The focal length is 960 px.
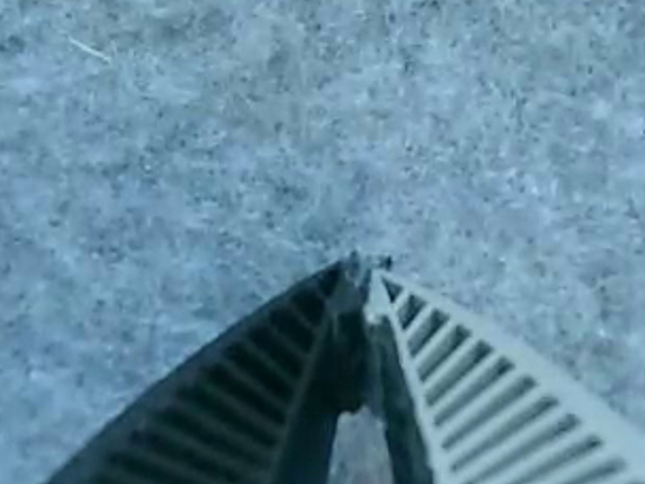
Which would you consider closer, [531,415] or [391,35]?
[531,415]

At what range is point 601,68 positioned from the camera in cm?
12.6

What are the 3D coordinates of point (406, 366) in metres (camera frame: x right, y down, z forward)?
(0.009, 0.013, 0.104)

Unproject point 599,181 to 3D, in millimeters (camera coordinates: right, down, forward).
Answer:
(37, -8, 127)

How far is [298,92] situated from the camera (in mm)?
131

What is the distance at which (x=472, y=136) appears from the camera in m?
0.13

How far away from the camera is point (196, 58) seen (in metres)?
0.13

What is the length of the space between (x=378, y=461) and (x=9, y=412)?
0.165ft

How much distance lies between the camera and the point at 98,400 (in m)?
0.14

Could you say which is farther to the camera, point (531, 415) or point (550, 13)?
point (550, 13)

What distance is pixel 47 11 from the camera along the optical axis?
135 millimetres

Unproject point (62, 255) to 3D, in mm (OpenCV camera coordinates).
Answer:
(-35, 2, 136)

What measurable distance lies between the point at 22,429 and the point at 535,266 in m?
0.07

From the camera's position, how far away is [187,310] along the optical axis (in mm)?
134

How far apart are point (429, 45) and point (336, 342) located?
0.04m

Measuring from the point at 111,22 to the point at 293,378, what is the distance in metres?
0.06

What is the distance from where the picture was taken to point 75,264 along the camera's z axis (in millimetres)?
136

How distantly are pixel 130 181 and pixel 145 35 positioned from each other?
0.02m

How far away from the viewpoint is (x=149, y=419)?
9.8 centimetres

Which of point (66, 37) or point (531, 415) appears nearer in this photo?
point (531, 415)

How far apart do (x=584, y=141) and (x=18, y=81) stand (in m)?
0.08
